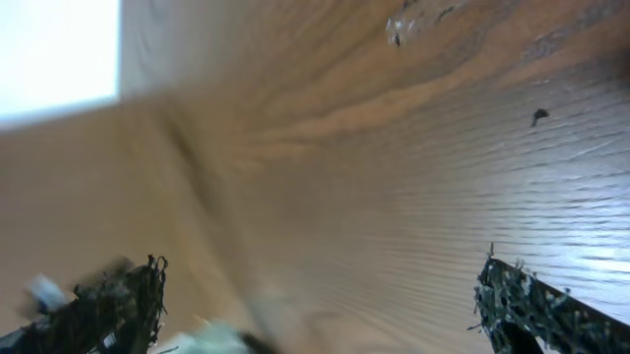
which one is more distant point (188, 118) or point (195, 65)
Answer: Point (188, 118).
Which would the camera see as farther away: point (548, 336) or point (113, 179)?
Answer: Point (113, 179).
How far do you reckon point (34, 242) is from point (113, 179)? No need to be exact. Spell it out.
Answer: Twenty-six centimetres.
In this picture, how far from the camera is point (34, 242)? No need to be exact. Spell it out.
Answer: Eighty-eight centimetres.
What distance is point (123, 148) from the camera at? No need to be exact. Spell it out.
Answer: One hundred two centimetres.
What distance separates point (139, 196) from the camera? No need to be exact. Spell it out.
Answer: One hundred three centimetres.
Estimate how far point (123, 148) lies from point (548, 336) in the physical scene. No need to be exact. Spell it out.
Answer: One hundred sixteen centimetres.
